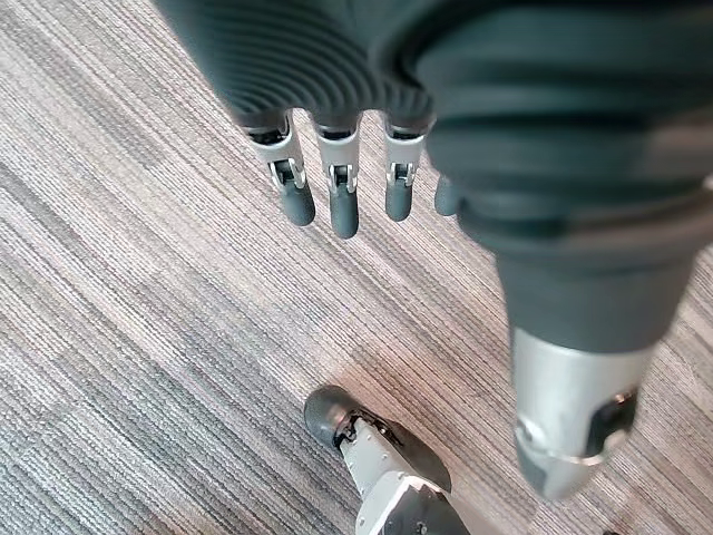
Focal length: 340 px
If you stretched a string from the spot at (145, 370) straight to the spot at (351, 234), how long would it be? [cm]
41.1
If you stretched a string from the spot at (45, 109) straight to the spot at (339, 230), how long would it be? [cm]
54.7
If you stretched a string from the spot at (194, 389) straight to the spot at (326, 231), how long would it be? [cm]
28.0
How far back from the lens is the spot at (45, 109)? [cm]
45.2
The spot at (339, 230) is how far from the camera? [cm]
17.3
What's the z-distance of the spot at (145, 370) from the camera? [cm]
44.1
